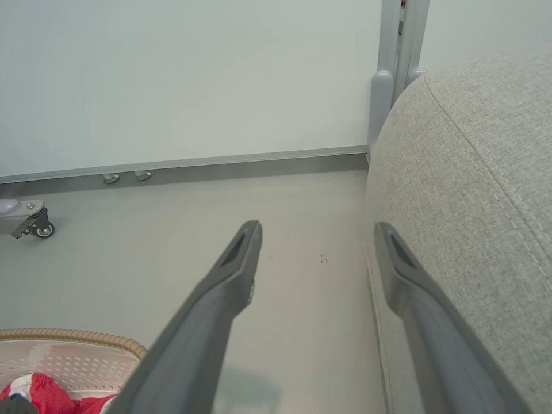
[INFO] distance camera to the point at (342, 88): 512 mm
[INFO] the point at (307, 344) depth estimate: 390 mm
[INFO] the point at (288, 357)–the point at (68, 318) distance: 374 mm
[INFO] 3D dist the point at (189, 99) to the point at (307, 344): 474 mm
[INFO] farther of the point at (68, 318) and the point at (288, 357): the point at (68, 318)
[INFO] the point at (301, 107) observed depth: 544 mm
